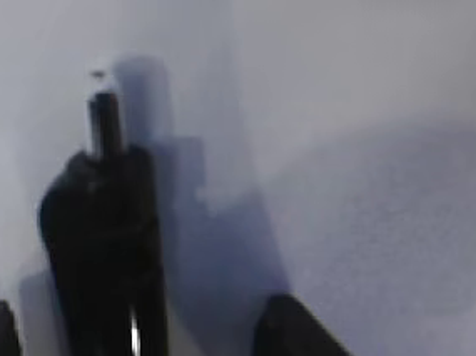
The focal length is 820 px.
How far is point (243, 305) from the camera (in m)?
0.118
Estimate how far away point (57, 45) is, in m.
0.105
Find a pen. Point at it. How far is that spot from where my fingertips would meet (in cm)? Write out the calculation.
Where the fingertips would meet: at (131, 322), depth ≈ 12.1 cm
Pen: at (97, 211), depth ≈ 10.6 cm
Forward = object depth - fingertip depth = 10.6 - 12.1 = -1.5 cm
Right of the fingertips ≈ -0.4 cm
Down from the fingertips ≈ -1.8 cm
Total distance = √(forward² + right² + down²) = √((-1.5)² + (-0.4)² + (-1.8)²) = 2.4 cm
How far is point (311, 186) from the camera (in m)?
0.110
